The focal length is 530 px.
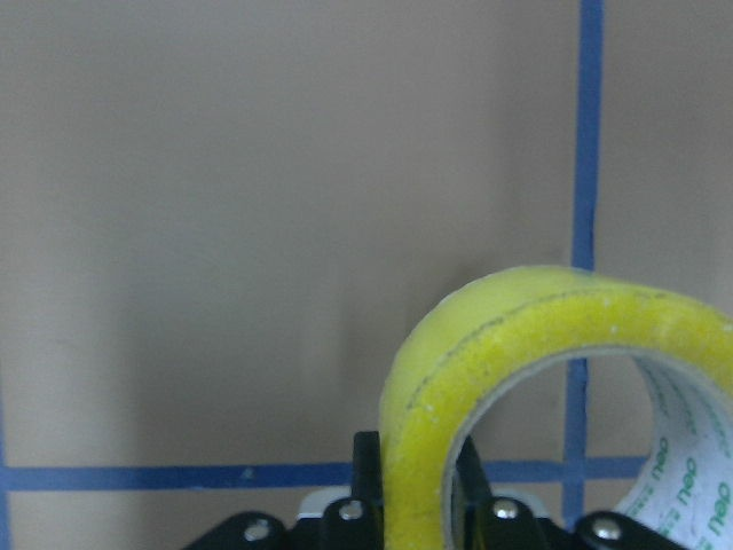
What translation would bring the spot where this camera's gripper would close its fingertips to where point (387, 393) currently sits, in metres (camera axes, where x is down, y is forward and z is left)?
(-0.015, 0.033, 0.006)

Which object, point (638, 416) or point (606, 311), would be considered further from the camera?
point (638, 416)

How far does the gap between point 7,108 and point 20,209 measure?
0.126 ft

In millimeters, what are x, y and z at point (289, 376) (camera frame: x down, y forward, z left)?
(41, 220, 33)

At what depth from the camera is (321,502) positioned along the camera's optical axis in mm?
209

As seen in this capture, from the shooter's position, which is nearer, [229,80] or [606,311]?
[606,311]

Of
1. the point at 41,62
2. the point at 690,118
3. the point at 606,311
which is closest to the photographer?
the point at 606,311

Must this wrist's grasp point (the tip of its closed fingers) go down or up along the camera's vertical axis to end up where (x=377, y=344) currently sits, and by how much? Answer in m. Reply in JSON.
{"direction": "up", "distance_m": 0.029}

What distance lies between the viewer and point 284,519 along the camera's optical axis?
22.5 cm

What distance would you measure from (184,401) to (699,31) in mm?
261

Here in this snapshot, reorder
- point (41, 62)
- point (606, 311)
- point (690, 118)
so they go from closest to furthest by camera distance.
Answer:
1. point (606, 311)
2. point (41, 62)
3. point (690, 118)

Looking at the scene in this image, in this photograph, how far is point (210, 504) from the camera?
0.729 ft

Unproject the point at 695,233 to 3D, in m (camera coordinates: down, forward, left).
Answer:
(-0.019, 0.228, -0.140)

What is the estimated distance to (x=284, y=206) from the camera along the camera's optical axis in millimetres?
213

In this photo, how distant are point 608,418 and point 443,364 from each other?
0.473 feet

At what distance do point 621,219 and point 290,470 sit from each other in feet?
0.574

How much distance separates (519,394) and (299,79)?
0.159 metres

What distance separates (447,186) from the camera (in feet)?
0.713

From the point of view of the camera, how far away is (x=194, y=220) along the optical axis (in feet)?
0.692

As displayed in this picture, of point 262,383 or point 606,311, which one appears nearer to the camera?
point 606,311

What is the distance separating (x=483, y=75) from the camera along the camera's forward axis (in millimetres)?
214

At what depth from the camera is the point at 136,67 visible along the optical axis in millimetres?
204

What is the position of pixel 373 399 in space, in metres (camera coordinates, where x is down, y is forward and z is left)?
(0.051, 0.223, -0.002)

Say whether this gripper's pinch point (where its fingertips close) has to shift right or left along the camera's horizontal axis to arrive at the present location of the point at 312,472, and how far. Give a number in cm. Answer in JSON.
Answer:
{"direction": "left", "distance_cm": 3.7}

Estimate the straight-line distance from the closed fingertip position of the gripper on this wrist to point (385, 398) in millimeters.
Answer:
36

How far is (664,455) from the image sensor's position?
0.589ft

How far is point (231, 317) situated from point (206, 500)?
78 millimetres
